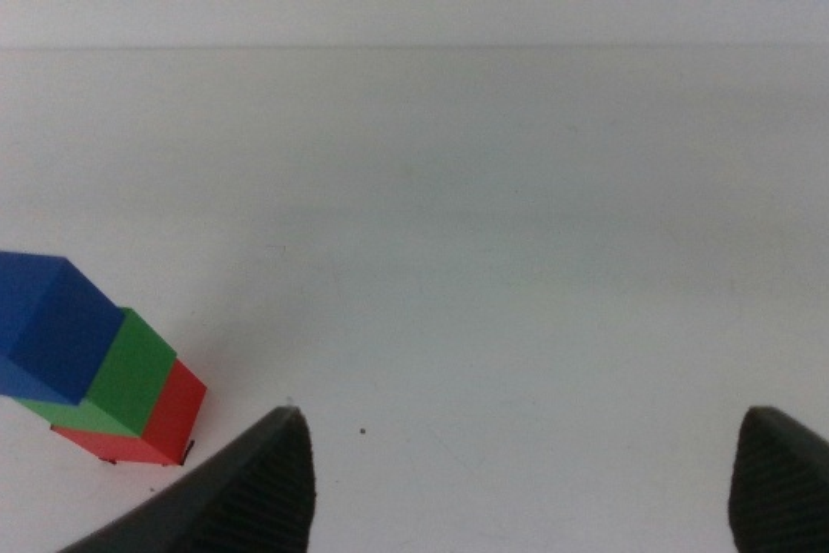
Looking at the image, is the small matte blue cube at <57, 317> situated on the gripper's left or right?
left
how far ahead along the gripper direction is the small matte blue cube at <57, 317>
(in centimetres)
~18.3 centimetres
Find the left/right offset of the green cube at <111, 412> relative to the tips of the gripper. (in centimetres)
19.2 centimetres to the left
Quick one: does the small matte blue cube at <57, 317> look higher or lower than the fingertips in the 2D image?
higher
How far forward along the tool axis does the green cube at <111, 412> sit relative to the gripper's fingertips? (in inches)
~7.8 inches
